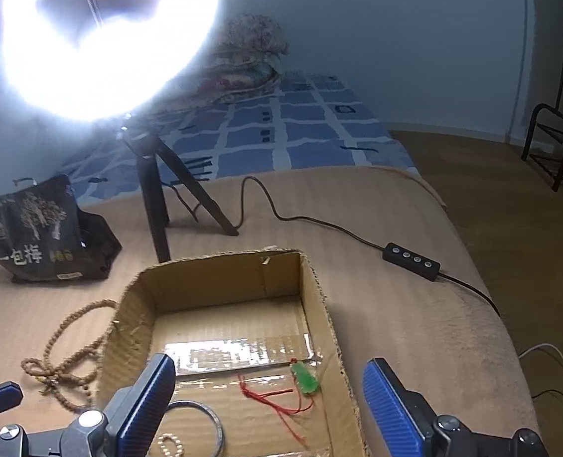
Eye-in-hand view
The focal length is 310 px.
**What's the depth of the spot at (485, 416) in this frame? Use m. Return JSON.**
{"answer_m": 0.187}

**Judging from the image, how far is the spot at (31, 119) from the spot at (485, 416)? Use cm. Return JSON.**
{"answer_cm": 119.0}

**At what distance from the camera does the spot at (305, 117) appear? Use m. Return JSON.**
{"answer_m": 0.812}

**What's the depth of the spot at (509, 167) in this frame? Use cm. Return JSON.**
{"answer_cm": 125.6}

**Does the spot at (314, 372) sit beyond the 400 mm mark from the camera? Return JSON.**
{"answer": false}

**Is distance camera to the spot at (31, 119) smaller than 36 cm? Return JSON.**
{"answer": false}

